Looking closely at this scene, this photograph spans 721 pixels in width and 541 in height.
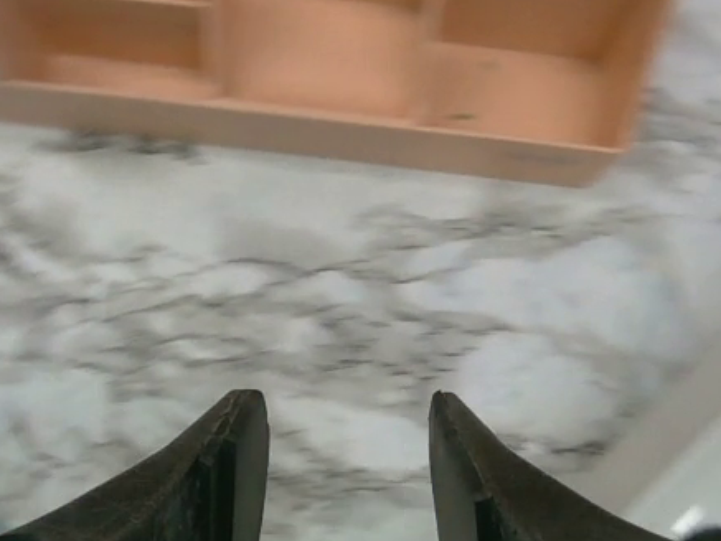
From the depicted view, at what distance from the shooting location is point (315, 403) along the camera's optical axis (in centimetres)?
29.6

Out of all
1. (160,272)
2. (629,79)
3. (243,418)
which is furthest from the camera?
(160,272)

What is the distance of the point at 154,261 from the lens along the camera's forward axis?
0.309m

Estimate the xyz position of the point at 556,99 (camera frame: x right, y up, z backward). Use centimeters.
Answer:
(8.7, 7.5, -32.1)

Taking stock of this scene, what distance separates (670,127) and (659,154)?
0.014 m

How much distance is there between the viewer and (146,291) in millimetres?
306

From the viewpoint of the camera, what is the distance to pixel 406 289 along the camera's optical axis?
30.7cm

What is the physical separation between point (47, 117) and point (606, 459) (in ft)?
0.906

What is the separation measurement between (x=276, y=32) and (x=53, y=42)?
3.63 inches

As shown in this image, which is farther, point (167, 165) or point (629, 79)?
point (167, 165)

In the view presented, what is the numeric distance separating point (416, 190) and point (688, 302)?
127 mm

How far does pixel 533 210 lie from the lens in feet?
1.033

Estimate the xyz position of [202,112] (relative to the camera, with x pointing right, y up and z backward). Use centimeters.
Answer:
(-6.2, 6.2, -28.7)

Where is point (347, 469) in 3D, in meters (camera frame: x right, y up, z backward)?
(-0.005, -0.082, -0.290)

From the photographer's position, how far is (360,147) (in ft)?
0.990

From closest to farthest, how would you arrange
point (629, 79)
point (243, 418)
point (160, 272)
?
point (243, 418), point (629, 79), point (160, 272)

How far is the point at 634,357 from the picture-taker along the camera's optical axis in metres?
0.301

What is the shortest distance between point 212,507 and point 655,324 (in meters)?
0.255

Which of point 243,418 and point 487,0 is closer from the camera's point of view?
point 243,418

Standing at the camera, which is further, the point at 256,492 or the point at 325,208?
the point at 325,208

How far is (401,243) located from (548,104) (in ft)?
0.296

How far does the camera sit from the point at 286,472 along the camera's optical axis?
0.290m

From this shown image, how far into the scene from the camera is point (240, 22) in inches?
11.97
